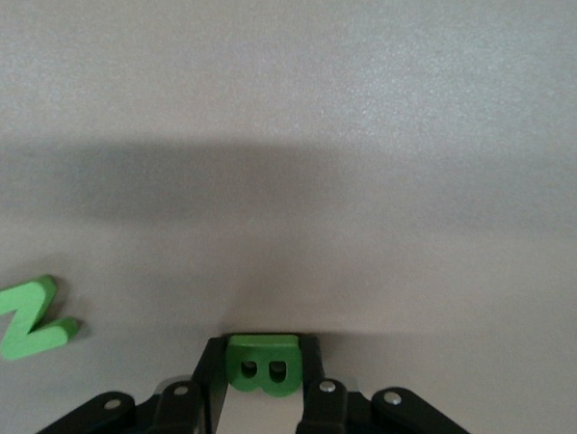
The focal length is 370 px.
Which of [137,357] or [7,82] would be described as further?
[137,357]

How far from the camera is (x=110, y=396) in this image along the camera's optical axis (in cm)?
10.8

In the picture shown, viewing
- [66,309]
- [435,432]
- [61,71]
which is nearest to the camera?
[435,432]

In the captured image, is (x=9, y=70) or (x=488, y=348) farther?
(x=488, y=348)

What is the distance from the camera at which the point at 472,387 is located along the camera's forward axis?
16.2cm

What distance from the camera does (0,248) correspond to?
152 mm

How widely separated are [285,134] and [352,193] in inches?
1.33

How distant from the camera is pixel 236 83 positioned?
5.38 inches

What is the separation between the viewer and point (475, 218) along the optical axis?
14.6 cm

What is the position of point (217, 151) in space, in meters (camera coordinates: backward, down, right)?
(-0.142, -0.025, -0.027)

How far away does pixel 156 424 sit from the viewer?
9.4 cm

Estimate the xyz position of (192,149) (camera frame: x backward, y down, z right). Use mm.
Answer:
(-142, -25, -37)

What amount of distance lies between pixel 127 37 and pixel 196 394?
0.125 m

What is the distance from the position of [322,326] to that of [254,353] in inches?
1.23

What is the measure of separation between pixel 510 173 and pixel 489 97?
3.0cm

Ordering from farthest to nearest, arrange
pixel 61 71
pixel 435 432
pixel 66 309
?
pixel 66 309
pixel 61 71
pixel 435 432

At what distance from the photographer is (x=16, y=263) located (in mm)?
153

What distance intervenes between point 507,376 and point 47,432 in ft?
0.562

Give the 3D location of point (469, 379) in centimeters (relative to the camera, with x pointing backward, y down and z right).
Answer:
(-16.1, 7.1, 7.9)

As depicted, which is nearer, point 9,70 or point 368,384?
point 9,70

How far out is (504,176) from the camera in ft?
0.467

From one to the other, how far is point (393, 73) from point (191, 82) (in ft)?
0.242

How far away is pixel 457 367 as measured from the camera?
160 millimetres
